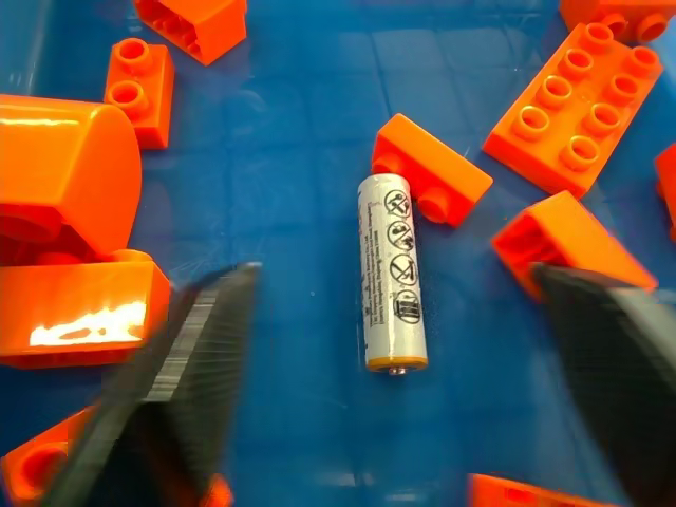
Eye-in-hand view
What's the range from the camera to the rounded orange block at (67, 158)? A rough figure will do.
84 millimetres
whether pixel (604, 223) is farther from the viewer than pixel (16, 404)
Yep
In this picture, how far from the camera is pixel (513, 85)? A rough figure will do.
152 millimetres
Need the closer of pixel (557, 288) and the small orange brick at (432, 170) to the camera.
Pixel (557, 288)
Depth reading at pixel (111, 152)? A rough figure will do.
99 millimetres
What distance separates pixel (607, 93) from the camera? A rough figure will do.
138 millimetres
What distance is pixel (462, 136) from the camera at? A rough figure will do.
141 millimetres
